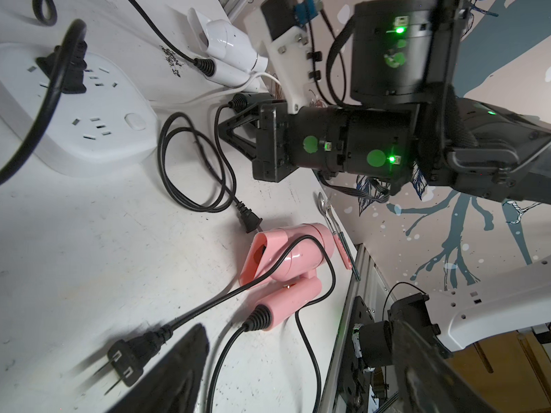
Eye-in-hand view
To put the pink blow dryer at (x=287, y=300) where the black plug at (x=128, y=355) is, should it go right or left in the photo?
left
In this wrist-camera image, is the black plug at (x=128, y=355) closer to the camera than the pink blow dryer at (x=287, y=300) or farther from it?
closer
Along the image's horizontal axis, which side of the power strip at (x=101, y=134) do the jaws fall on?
right
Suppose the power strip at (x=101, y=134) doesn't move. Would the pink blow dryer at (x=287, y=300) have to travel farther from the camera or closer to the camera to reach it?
closer
